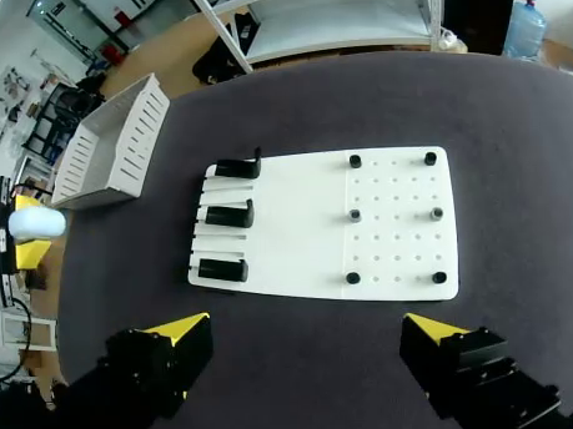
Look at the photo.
pixel <332, 404>-pixel <441, 145> closer to camera: Pixel <332, 404>
pixel <462, 157> distance from lens: 237 millimeters
which farther pixel <288, 80> vs pixel <447, 150>: Pixel <288, 80>
pixel <190, 392> distance from lens: 267 millimeters
distance between pixel <288, 80> and pixel <462, 157>: 268 millimeters
spatial distance pixel <190, 392> to pixel <447, 150>: 427 millimeters
point-to-point distance pixel <441, 145>–pixel <332, 404>: 301 millimeters
